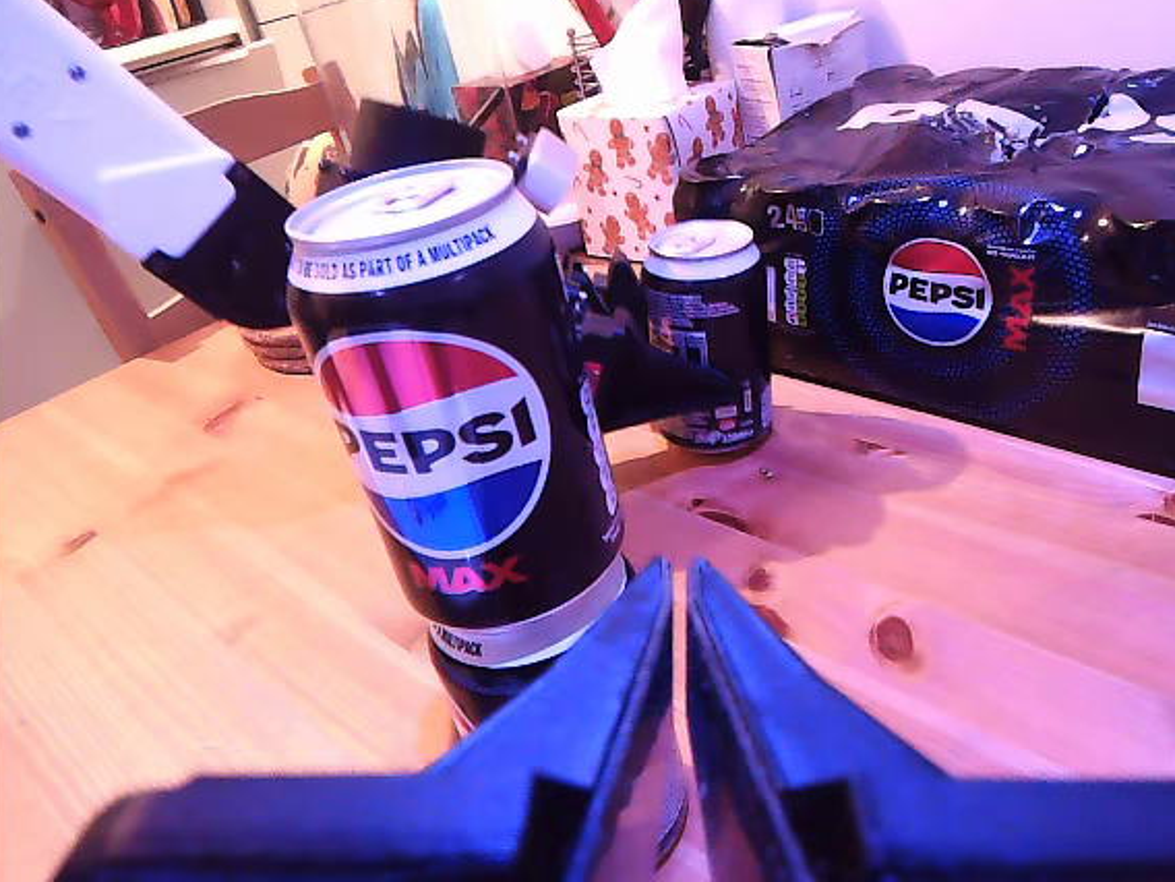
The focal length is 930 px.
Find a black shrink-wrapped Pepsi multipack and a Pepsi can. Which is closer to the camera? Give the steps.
Black shrink-wrapped Pepsi multipack: at (1056, 255), depth ≈ 42.4 cm
Pepsi can: at (431, 313), depth ≈ 20.4 cm
Depths: 20.4 < 42.4
Answer: Pepsi can
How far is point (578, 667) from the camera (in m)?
0.097
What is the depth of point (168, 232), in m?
0.384
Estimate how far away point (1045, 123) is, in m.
0.538
